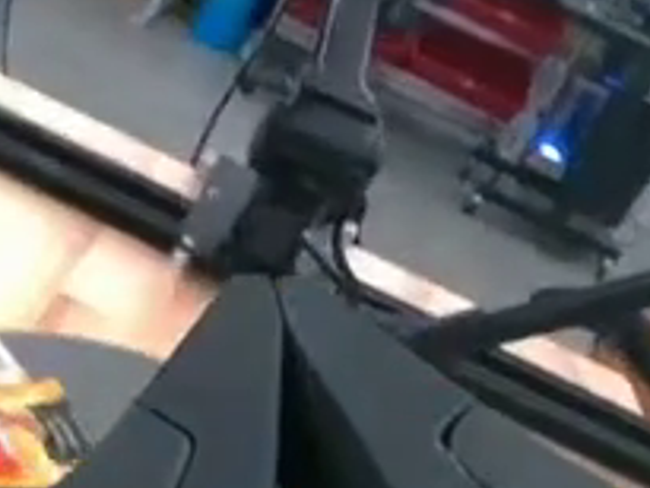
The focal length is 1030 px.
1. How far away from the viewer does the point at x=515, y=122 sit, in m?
4.40
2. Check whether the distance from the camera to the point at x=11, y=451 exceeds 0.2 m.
Yes
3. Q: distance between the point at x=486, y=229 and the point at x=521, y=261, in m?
0.20
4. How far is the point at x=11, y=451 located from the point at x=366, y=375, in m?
0.44
